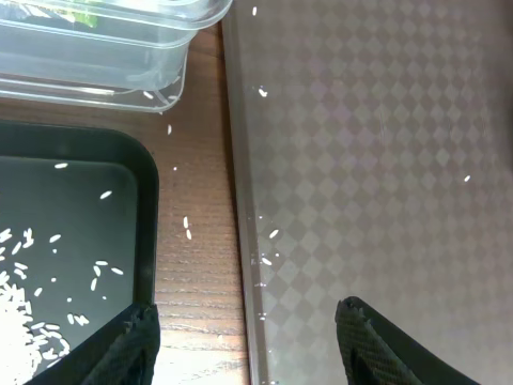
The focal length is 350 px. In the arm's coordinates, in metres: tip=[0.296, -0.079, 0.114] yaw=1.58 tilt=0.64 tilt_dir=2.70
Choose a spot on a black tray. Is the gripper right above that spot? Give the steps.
Black tray: at (48, 202)
Going straight down, the gripper lands at: (180, 269)
Error right in the image ≈ -0.075 m
Error up in the image ≈ 0.038 m
Image right, in the arm's axes = (cos(yaw), sin(yaw)) = (cos(1.58), sin(1.58)) = (-0.009, 1.000)
Image up, in the arm's axes = (-sin(yaw), cos(yaw)) = (-1.000, -0.009)
Move = error right * image right + error up * image up = -0.075 * (-0.009, 1.000) + 0.038 * (-1.000, -0.009) = (-0.037, -0.075) m
Target = tip + move = (0.296, -0.079) + (-0.037, -0.075) = (0.259, -0.154) m
Distance to move = sqrt((-0.037)^2 + (-0.075)^2) = 0.084 m
Lined up (within 0.02 m)? 0.084 >= 0.02, so no
